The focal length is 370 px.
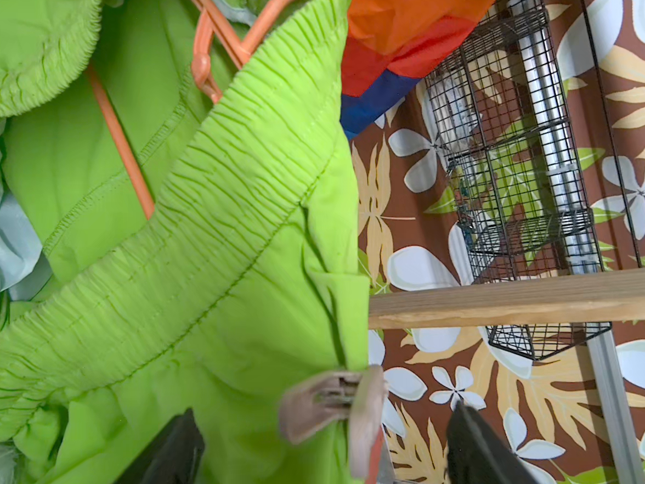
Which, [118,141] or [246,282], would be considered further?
[118,141]

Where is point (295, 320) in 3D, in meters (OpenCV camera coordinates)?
(-0.011, 0.029, 0.146)

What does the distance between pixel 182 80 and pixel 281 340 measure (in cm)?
14.9

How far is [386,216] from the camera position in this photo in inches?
25.95

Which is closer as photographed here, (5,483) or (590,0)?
(5,483)

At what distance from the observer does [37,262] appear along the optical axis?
0.26 meters

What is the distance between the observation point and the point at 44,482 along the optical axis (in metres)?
0.19

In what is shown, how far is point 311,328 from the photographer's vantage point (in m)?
0.15

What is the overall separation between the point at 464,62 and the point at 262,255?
503mm

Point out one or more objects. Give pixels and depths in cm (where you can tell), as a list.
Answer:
- green shorts [217, 266]: 15.0 cm
- beige pin [336, 409]

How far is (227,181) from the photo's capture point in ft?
0.46

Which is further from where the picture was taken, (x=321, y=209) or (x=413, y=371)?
(x=413, y=371)

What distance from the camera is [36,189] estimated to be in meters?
0.24

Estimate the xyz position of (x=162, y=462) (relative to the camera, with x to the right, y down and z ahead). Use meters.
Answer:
(-0.035, 0.045, 0.082)

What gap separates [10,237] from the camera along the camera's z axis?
0.25m

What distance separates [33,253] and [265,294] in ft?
0.69

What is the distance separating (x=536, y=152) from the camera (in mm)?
510

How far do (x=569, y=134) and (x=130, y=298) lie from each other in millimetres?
516
